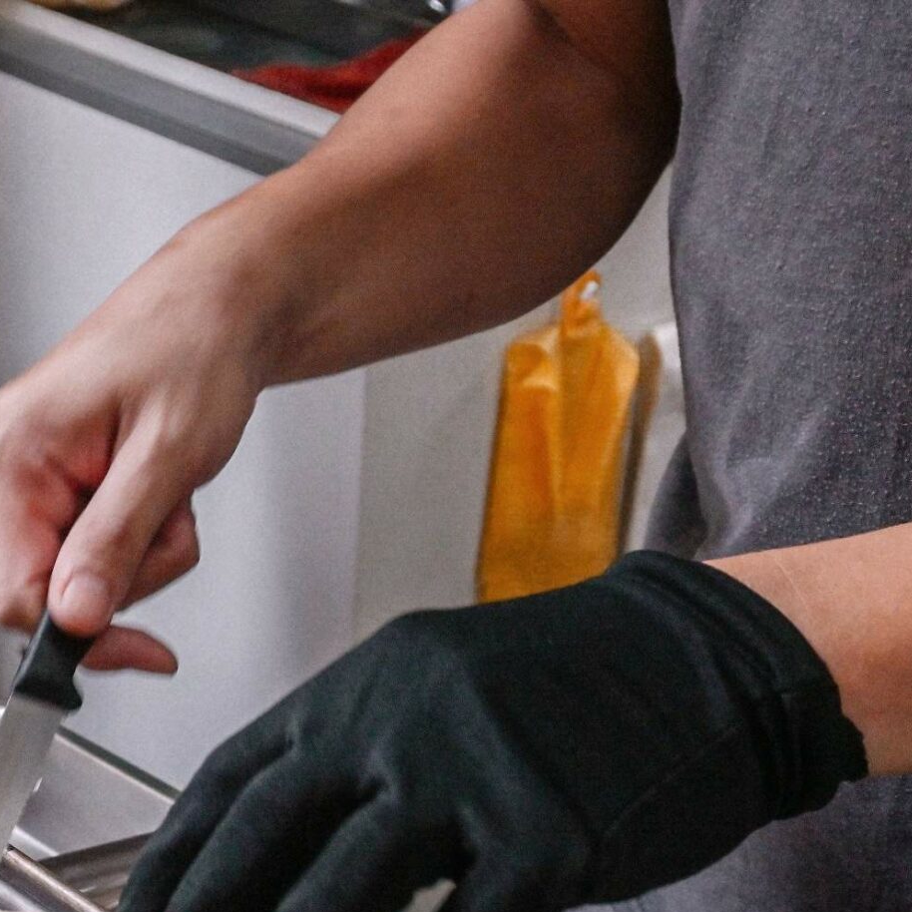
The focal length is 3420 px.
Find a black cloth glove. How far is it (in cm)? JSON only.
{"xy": [480, 792], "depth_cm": 99.4}
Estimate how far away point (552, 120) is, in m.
1.361
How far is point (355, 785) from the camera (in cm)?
101.3
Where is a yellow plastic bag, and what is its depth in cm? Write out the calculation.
Location: (562, 450)
Opposite edges: (526, 594), (598, 274)
Span in pixels = sqrt((598 - 526)**2 + (594 - 274)**2) = 328 px
Actual span ~ 19.1 cm
Distance from the camera = focal length * actual span / span in pixels = 3420 * 19.1 / 328 = 199.2 cm
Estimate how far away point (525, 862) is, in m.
0.988
